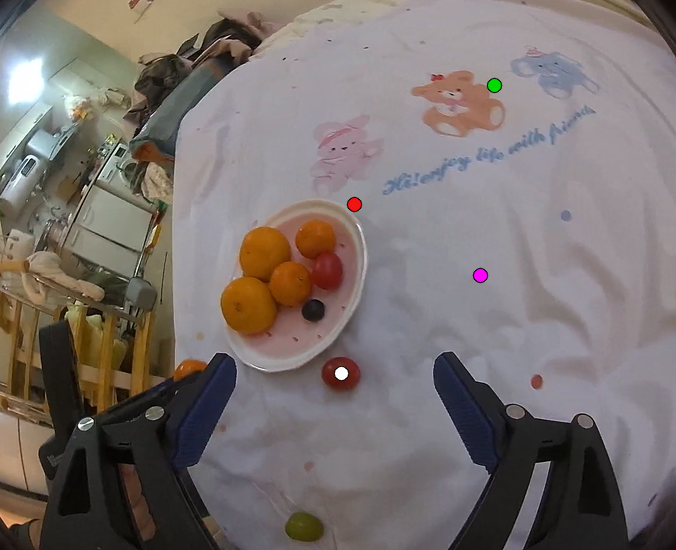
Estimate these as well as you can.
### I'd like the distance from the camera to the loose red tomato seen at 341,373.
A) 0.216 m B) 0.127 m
A)

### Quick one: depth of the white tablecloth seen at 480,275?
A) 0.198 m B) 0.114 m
A)

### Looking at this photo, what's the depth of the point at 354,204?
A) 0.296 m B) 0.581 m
A)

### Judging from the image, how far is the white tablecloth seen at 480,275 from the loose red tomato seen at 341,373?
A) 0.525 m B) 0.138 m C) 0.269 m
B)

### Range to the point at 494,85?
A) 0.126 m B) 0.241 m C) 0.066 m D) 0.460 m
B)

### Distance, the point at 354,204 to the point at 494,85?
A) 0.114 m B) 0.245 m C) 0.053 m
B)

